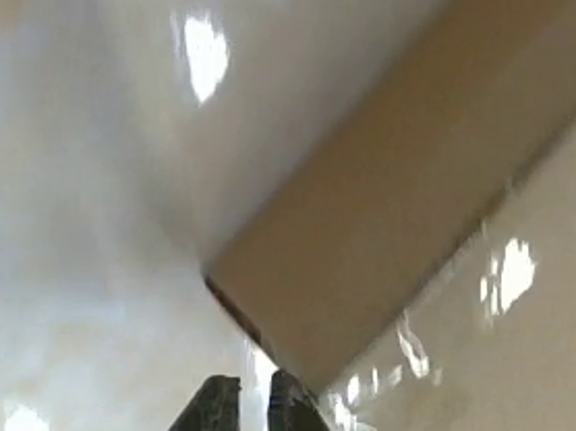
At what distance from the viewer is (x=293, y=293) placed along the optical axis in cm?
16.9

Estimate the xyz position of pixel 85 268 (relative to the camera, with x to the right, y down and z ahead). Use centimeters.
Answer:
(-4.3, 1.1, 16.9)

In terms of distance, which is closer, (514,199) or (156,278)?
(514,199)

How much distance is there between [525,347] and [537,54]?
2.40 inches

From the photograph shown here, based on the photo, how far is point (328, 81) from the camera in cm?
18.0

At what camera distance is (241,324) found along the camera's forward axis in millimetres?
180

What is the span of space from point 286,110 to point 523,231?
0.06 metres

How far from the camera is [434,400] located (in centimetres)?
17.0

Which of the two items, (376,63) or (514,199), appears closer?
(514,199)

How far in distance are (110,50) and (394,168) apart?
0.204 feet

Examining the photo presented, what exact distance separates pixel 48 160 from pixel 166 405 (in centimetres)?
7.1

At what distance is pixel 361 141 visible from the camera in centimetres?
18.1

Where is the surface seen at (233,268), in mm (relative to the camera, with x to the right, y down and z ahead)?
(-12, 12, 181)

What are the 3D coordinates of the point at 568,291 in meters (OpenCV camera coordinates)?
(0.059, 0.016, 0.174)

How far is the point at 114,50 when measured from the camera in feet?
0.50

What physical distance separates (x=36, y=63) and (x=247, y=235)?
0.06m

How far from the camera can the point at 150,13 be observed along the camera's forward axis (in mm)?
154

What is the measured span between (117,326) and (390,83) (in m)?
0.08

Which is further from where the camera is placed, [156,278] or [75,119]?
[156,278]

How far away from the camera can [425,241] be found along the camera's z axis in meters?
0.16

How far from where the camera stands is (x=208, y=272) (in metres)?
0.18
